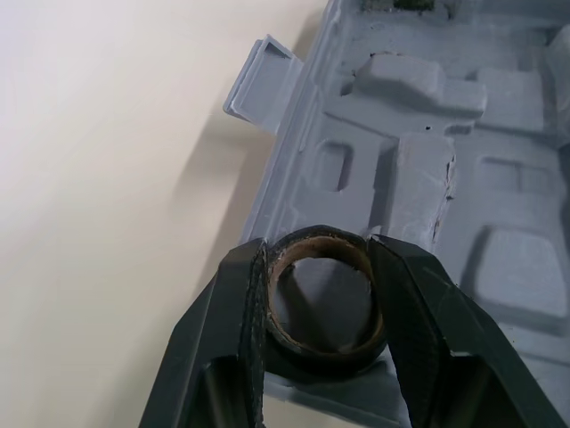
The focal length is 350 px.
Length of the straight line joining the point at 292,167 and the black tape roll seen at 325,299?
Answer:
4.9cm
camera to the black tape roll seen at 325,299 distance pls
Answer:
10.2cm
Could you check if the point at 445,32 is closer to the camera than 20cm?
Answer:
yep
